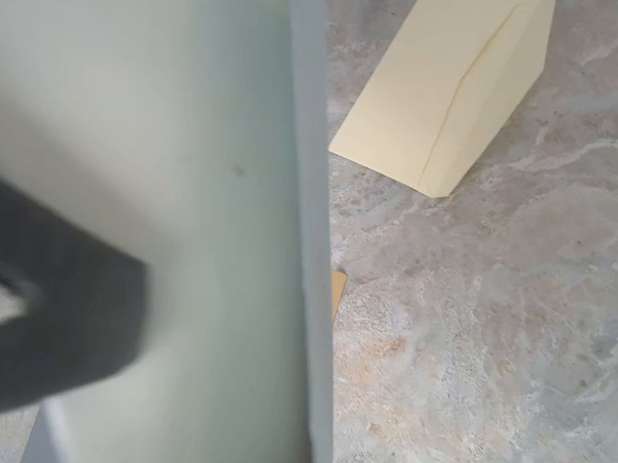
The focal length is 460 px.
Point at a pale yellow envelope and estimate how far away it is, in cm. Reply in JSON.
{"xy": [455, 92], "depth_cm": 43.1}
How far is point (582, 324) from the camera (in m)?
0.347
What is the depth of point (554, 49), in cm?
42.5
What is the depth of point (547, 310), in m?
0.356
